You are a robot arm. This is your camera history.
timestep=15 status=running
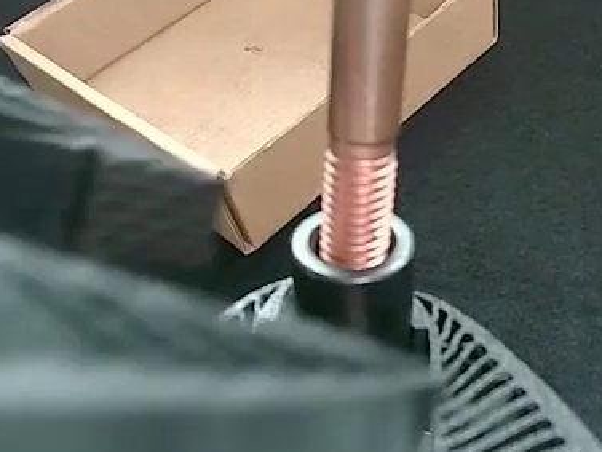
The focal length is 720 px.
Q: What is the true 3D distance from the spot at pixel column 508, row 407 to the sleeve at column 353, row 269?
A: 2.7 cm.
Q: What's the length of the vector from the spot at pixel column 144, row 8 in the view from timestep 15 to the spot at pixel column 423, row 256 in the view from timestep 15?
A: 21.4 cm.
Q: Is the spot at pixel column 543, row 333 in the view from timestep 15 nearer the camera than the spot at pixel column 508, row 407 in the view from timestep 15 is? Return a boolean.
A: False
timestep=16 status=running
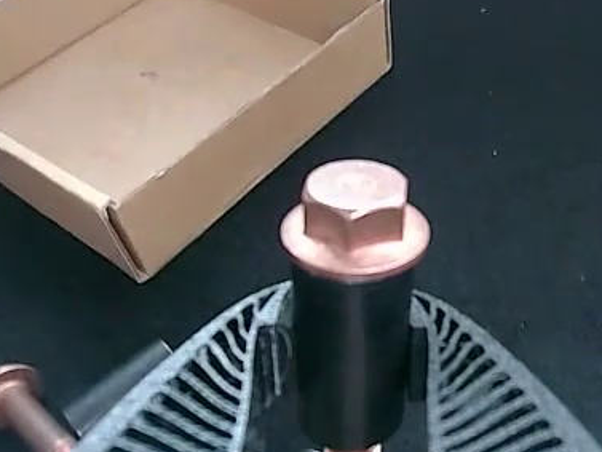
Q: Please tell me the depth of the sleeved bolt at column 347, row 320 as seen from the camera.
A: 10.9 cm.
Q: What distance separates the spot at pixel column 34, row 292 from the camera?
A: 29.3 cm.
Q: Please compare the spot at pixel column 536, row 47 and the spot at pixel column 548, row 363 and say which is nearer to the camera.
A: The spot at pixel column 548, row 363.
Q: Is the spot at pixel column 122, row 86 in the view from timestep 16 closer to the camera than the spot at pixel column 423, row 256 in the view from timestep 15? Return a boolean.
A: False
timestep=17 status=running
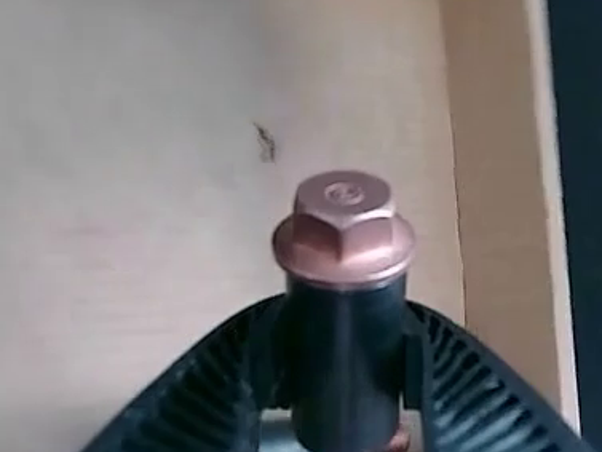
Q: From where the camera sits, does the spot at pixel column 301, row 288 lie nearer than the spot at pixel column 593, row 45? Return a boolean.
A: True
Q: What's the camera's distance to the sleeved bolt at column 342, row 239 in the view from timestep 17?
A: 10.5 cm.
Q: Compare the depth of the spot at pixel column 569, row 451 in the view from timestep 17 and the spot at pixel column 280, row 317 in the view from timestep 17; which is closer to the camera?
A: The spot at pixel column 569, row 451 in the view from timestep 17.
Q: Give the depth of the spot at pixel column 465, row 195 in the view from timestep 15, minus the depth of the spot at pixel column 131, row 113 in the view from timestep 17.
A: 8.3 cm.
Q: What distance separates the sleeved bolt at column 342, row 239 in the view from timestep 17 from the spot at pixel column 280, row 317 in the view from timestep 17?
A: 2.3 cm.
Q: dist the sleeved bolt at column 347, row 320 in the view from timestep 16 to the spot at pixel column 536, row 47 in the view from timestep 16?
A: 28.6 cm.
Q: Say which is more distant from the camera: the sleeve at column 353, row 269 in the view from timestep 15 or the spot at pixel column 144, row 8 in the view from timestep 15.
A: The spot at pixel column 144, row 8 in the view from timestep 15.
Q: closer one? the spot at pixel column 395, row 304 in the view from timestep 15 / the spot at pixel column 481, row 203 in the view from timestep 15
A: The spot at pixel column 395, row 304 in the view from timestep 15.
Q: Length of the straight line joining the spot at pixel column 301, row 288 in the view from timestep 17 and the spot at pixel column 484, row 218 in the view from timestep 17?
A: 13.5 cm.
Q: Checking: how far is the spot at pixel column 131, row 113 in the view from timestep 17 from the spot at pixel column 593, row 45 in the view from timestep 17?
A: 19.8 cm.
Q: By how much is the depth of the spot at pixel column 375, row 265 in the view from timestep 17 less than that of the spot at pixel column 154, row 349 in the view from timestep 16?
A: 13.8 cm.
